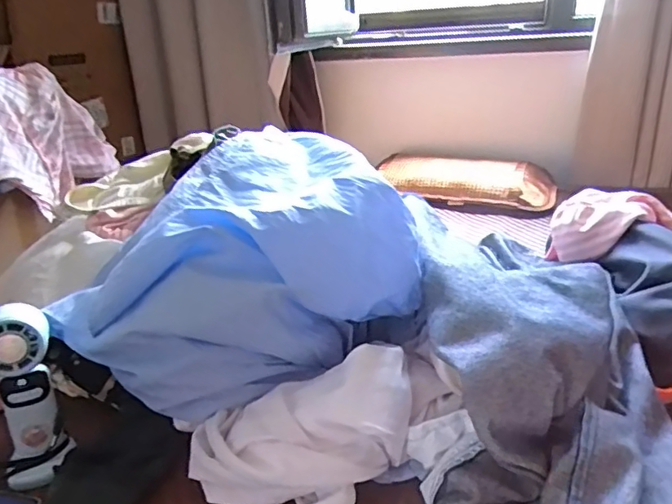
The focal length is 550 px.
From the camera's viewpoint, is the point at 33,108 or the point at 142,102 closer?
the point at 33,108

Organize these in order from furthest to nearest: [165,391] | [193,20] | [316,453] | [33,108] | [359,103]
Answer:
[359,103], [193,20], [33,108], [165,391], [316,453]

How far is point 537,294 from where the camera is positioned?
1.725 feet

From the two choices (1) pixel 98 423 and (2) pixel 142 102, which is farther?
(2) pixel 142 102

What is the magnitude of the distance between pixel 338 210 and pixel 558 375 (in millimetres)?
239

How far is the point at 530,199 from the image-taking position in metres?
1.153

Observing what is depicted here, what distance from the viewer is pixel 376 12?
4.606 ft

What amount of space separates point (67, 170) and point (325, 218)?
0.650 meters

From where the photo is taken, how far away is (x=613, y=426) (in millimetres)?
436

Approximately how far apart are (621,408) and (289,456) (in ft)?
1.008

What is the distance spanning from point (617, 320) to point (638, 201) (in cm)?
19.6

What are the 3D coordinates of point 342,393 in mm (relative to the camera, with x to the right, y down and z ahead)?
(5, 127, 495)

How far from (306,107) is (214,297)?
82.2cm

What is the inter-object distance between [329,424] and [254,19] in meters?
1.152

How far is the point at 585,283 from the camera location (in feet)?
1.753

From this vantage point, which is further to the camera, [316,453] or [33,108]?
[33,108]

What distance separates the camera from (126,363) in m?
0.551

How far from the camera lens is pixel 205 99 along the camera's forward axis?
4.776 feet

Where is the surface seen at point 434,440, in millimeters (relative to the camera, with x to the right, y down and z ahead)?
(87, 167, 489)

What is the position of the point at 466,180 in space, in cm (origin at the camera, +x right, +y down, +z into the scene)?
(29.1, -15.8, 122.7)

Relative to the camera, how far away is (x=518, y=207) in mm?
1153

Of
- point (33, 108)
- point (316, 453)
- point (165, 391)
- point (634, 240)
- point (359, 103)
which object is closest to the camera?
point (316, 453)

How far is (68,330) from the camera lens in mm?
581
